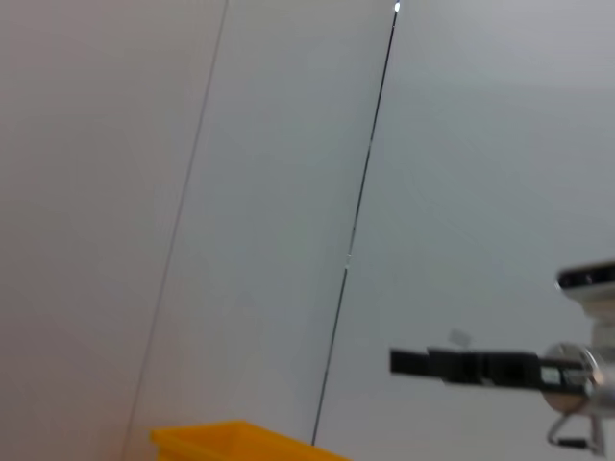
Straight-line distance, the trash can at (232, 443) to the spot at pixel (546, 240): 52.9 cm.
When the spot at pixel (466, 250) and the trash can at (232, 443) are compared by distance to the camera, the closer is the trash can at (232, 443).
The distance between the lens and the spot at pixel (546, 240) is 85.6 cm.
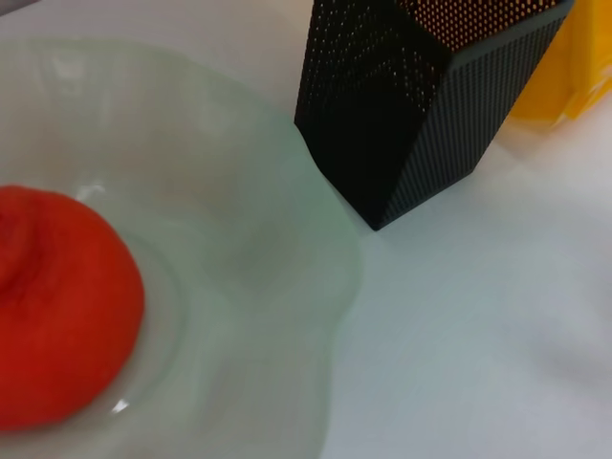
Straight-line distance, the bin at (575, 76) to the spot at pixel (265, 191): 15.3 cm.
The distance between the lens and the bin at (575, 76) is 27.1 cm.
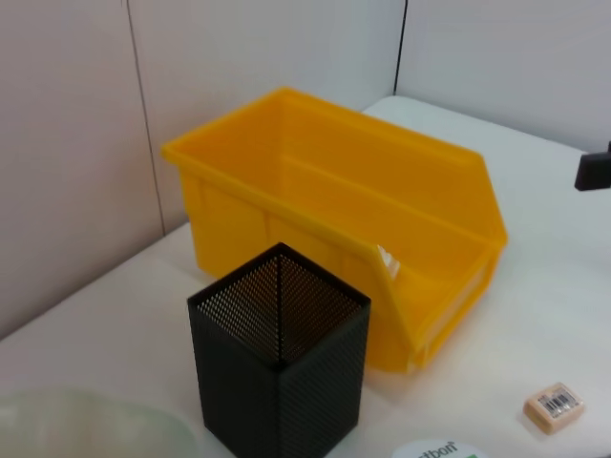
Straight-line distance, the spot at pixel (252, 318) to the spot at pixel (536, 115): 50.0 cm.
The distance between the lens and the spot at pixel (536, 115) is 70.0 cm.
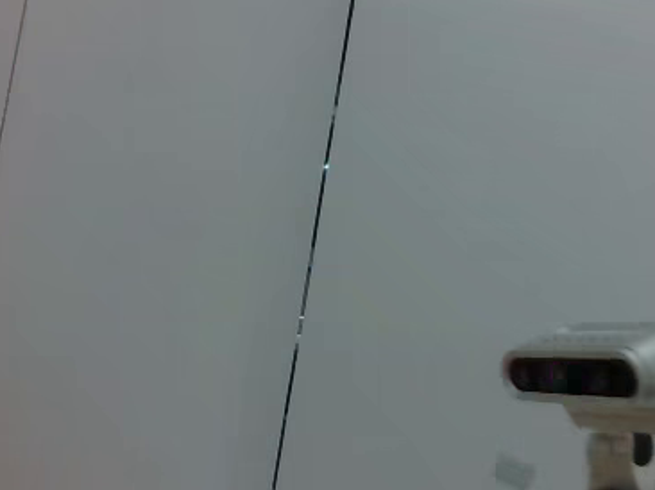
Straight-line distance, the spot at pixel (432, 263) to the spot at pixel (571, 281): 11.4 cm.
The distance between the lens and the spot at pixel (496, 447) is 88.6 cm.
